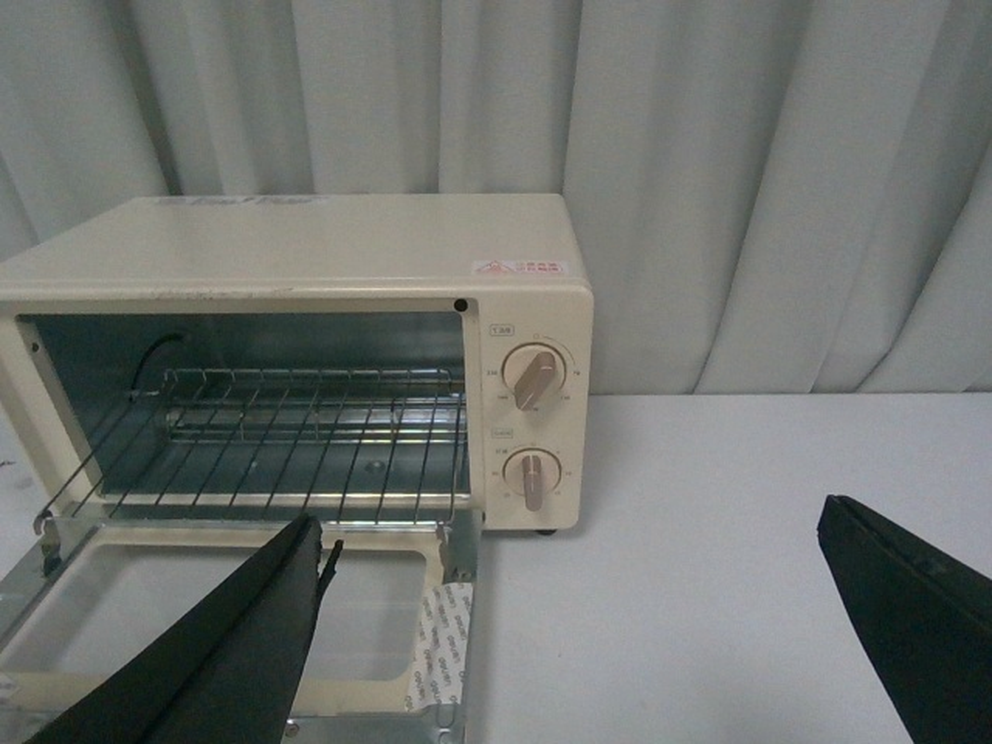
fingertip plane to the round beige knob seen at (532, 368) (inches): 9.0
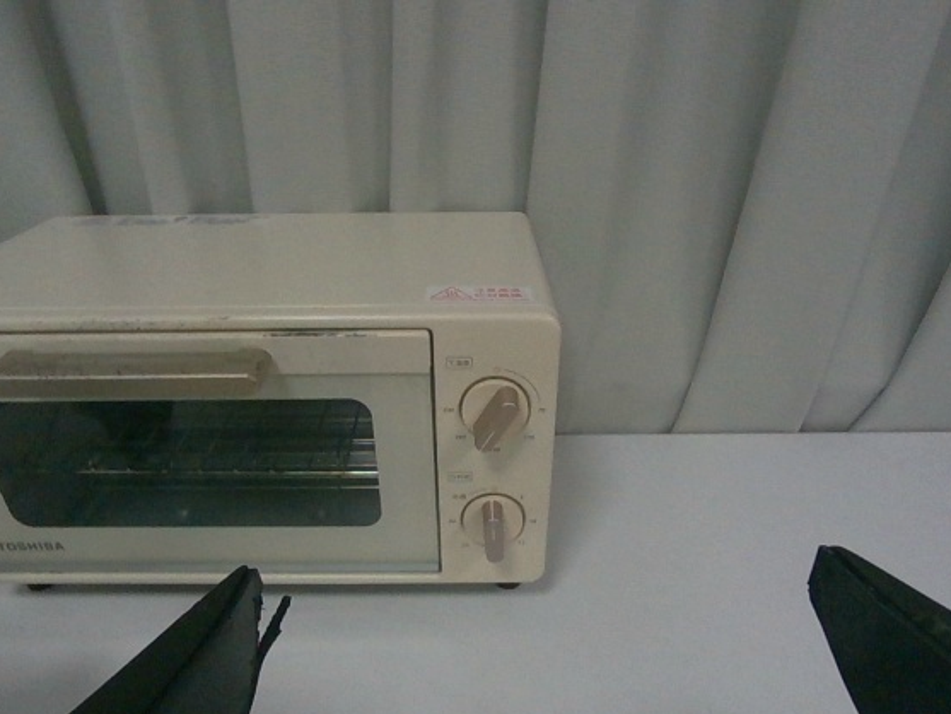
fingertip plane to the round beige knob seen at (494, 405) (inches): 9.0
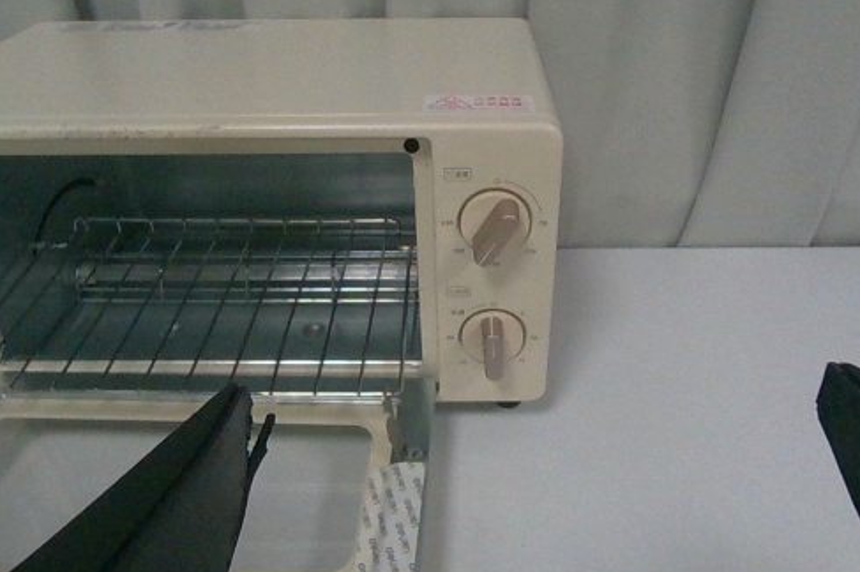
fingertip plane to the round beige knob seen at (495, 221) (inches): 8.9
